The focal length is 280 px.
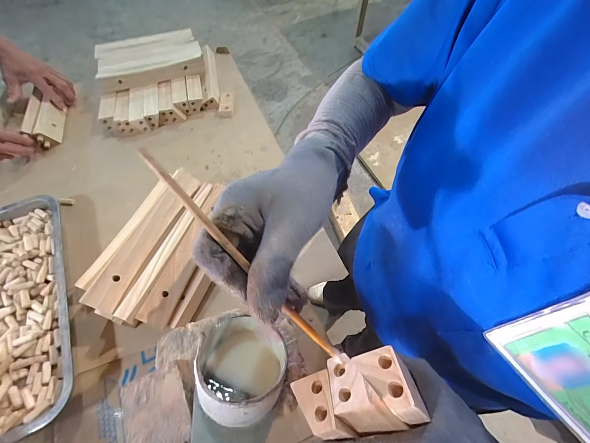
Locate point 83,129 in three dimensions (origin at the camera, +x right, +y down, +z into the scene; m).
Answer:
(-0.523, -0.226, 0.681)

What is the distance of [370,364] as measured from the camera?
20.2 centimetres

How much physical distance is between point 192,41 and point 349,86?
651mm

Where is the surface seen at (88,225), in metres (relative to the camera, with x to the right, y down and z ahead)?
(-0.405, 0.008, 0.540)

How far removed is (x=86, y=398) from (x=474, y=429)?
0.496 metres

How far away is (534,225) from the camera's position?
0.546 ft

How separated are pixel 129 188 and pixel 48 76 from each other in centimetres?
40.0

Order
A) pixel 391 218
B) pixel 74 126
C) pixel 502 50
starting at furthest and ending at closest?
pixel 74 126 > pixel 391 218 > pixel 502 50

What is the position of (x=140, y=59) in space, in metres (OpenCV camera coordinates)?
(-0.412, -0.431, 0.737)

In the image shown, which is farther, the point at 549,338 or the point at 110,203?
the point at 110,203

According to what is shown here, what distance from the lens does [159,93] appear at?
0.683m

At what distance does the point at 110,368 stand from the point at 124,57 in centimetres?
75.6

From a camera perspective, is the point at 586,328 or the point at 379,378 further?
the point at 379,378

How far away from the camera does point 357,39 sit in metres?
1.939

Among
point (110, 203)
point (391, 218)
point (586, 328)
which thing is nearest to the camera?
point (586, 328)

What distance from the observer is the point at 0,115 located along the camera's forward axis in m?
0.686

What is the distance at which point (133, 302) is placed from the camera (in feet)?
1.248

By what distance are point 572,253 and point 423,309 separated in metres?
0.121

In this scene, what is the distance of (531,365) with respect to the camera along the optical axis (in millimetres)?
171

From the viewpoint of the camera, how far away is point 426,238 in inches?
8.94

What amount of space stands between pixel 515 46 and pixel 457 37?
0.167ft

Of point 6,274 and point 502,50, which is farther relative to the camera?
point 6,274

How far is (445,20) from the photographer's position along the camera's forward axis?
21.2 centimetres
